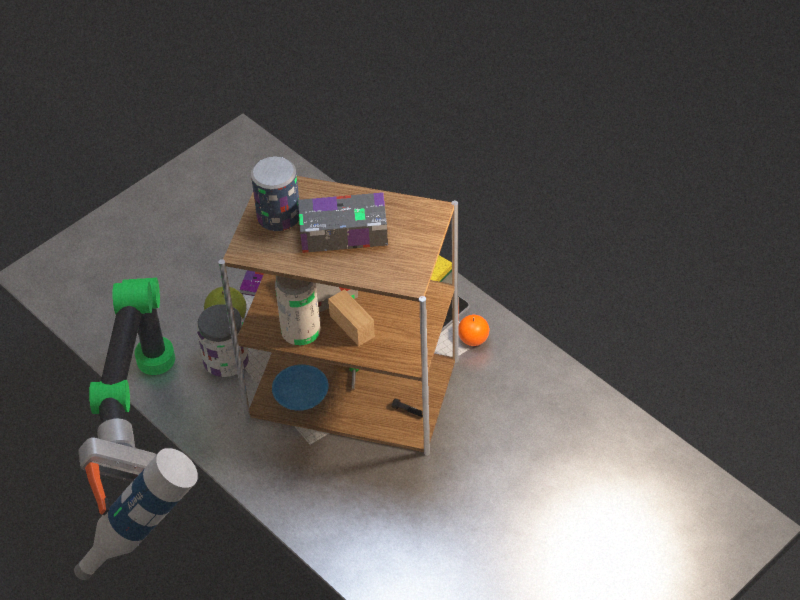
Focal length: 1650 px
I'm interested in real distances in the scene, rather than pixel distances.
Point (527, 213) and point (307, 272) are 5.3 ft apart.
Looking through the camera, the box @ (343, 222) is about 8.9 ft away.
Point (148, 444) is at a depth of 12.5 ft.
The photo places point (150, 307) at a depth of 9.5 ft.
